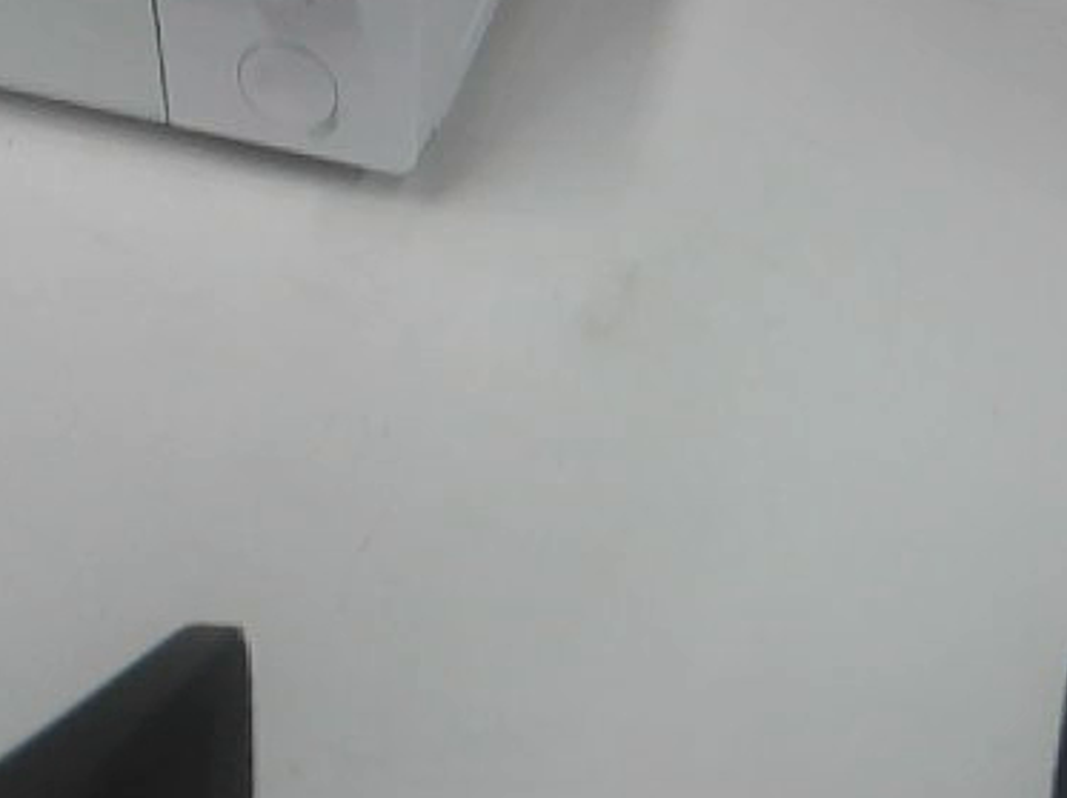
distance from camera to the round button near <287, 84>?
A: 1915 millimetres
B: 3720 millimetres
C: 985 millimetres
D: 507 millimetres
D
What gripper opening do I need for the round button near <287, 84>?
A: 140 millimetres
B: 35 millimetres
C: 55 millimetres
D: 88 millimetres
B
